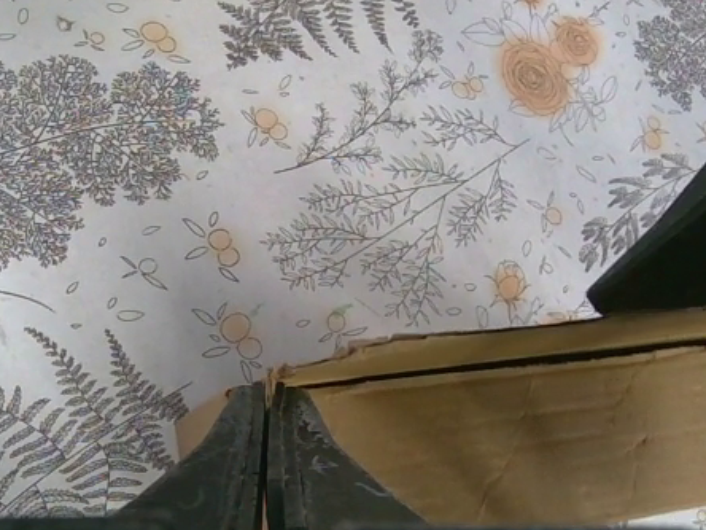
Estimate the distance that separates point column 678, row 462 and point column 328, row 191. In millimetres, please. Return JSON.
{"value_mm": 169}
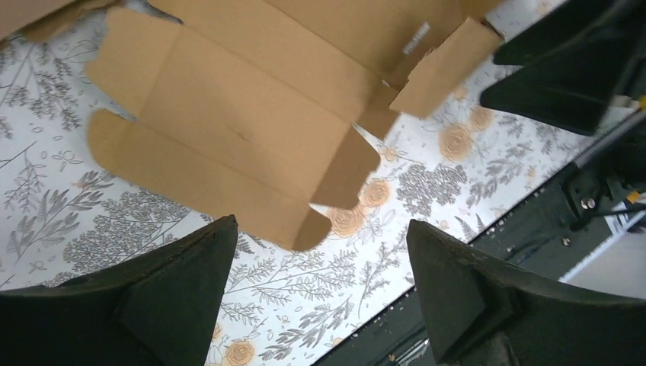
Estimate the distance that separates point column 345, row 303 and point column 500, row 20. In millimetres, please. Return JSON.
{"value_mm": 350}
